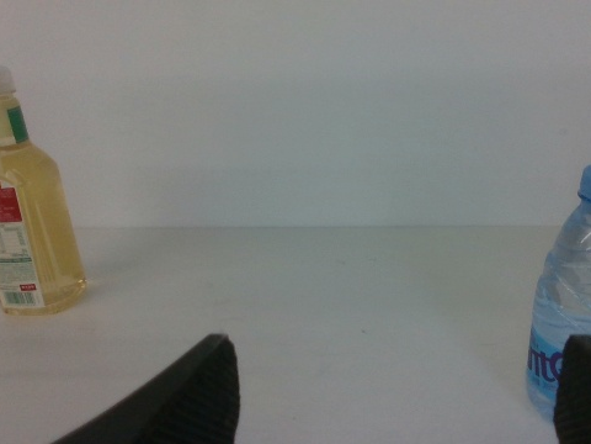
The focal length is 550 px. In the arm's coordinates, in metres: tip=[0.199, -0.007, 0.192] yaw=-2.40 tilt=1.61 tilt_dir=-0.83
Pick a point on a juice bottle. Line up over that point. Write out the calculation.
Juice bottle: pixel (21, 211)
Where the gripper would land: below the image
Gap right in the image ≈ -0.295 m
Gap up in the image ≈ 0.325 m
Image right, in the arm's axes = (cos(yaw), sin(yaw)) = (cos(-2.40), sin(-2.40)) = (-0.737, -0.675)
Image up, in the arm's axes = (-sin(yaw), cos(yaw)) = (0.675, -0.737)
Move = gap right × image right + gap up × image up = -0.295 × (-0.737, -0.675) + 0.325 × (0.675, -0.737) = (0.437, -0.040) m
New position = tip + move = (0.199, -0.007) + (0.437, -0.040) = (0.636, -0.047) m
Length of the move = √(0.437² + (-0.040)²) = 0.439 m
Lined up before moving (within 0.02 m)? 0.439 ≥ 0.02, so no
